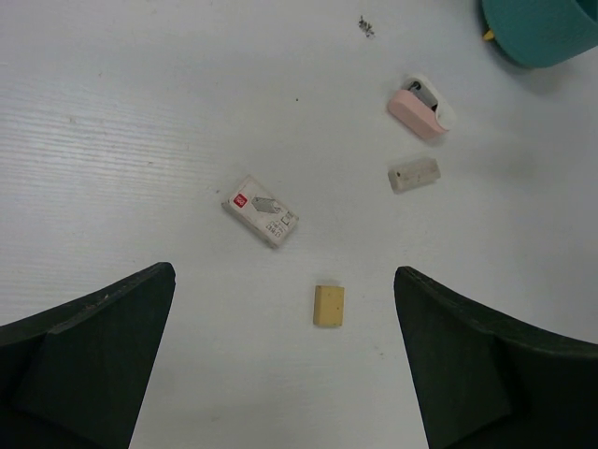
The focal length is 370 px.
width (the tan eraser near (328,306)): 2.4 centimeters.
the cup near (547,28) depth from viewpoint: 36.8 centimeters.
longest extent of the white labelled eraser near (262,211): 5.4 centimeters.
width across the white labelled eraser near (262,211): 3.2 centimeters.
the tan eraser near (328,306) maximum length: 3.5 centimeters.
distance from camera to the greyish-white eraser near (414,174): 34.9 centimeters.
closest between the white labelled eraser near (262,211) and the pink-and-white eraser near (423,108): The white labelled eraser.
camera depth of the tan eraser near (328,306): 30.0 centimeters.
